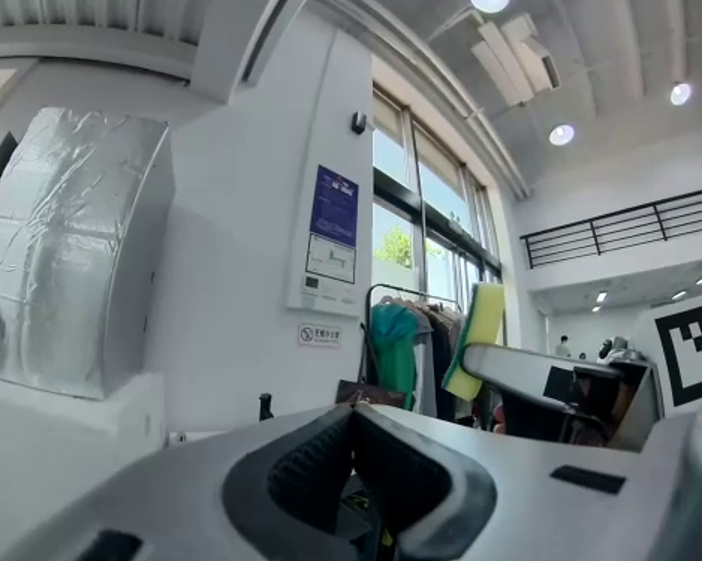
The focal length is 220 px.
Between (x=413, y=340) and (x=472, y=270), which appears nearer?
(x=413, y=340)

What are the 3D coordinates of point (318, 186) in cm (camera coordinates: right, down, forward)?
(-18.4, -53.5, 122.5)

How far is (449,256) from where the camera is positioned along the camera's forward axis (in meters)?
2.706

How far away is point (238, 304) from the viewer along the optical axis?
88.6 cm

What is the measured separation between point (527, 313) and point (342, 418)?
16.935ft

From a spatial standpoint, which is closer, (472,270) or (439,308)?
(439,308)

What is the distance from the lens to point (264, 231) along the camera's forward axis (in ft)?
3.346

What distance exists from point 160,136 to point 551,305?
680.4 centimetres

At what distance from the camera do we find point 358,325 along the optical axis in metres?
1.233

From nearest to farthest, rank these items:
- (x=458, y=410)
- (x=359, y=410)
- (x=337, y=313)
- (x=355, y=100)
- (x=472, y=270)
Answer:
(x=359, y=410), (x=337, y=313), (x=458, y=410), (x=355, y=100), (x=472, y=270)

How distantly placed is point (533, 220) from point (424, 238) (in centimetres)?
430.0

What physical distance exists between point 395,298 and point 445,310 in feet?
1.242

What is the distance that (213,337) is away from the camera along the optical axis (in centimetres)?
79.3

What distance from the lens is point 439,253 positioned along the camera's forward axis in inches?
100.77

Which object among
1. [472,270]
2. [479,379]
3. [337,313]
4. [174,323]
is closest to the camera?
[479,379]

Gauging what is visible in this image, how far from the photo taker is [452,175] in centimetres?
349.8

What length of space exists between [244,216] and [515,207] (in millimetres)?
6107

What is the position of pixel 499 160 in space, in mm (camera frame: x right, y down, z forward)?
(2900, -2394, 3744)

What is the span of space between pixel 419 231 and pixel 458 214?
1.385 meters

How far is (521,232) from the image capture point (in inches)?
181.18

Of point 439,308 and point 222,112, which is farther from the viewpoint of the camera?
point 439,308

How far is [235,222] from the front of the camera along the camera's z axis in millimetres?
943

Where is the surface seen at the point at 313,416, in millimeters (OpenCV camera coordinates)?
(-16, 60, 89)
